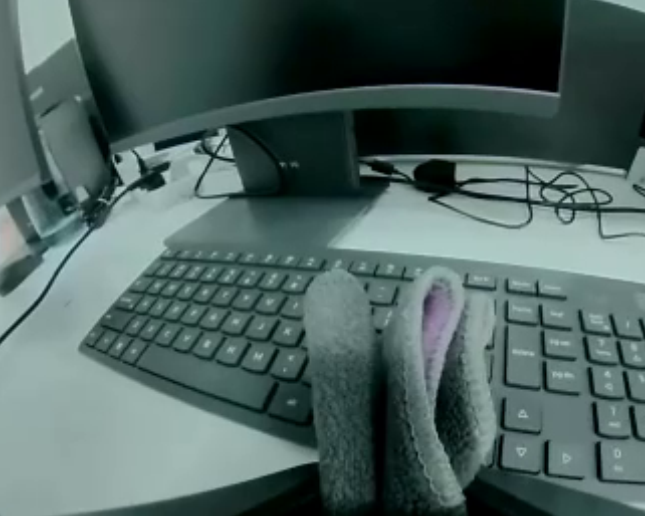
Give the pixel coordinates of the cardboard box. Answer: I can't spot any cardboard box.
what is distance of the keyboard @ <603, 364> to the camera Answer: 98 millimetres, roughly.
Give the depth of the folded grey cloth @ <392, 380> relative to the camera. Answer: I'd say 76 millimetres.
